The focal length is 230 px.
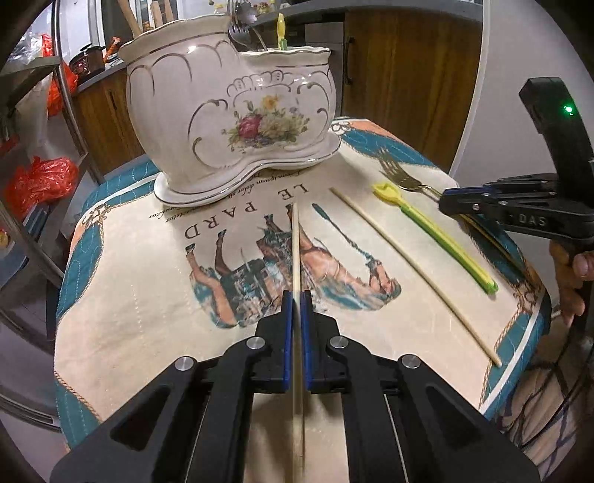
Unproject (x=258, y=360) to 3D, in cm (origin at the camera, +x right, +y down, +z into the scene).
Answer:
(-1.3, 4.2, 7.5)

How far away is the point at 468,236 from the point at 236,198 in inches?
8.15

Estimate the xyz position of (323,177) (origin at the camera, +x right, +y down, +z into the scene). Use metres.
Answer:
(0.027, -0.063, 0.210)

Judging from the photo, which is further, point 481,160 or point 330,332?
point 481,160

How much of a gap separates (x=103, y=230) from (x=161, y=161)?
0.110m

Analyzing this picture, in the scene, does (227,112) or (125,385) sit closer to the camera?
(125,385)

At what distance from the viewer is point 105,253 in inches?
6.16

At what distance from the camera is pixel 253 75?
0.419ft

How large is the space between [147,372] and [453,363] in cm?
17.9

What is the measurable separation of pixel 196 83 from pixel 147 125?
0.043m

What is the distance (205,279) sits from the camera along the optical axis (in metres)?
0.141

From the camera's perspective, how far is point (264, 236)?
16.4cm

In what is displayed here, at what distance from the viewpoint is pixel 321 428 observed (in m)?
0.084

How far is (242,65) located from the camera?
0.392 ft

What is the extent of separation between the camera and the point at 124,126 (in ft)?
3.357

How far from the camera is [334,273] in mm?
142

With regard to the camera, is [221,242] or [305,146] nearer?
[221,242]
